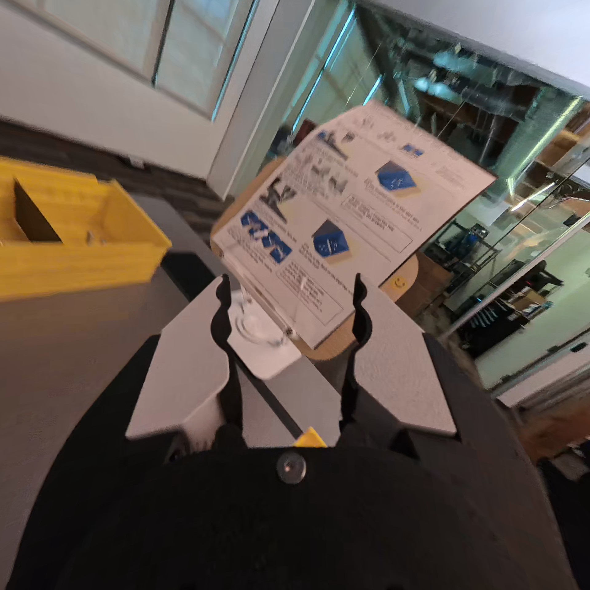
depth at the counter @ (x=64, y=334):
0.34 meters
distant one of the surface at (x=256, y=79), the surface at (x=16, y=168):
the surface at (x=256, y=79)
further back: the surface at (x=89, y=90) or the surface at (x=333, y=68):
the surface at (x=333, y=68)
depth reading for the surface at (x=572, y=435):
1.97 meters
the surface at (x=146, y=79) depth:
2.34 meters
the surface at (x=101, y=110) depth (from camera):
2.23 meters
